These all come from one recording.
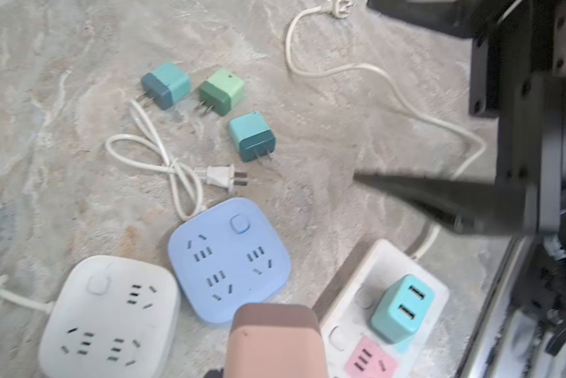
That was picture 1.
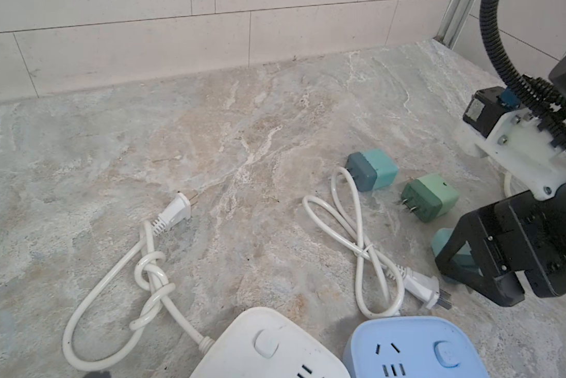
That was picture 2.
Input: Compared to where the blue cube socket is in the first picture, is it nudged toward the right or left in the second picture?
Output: right
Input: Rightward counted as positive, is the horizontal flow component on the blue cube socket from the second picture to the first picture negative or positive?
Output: negative
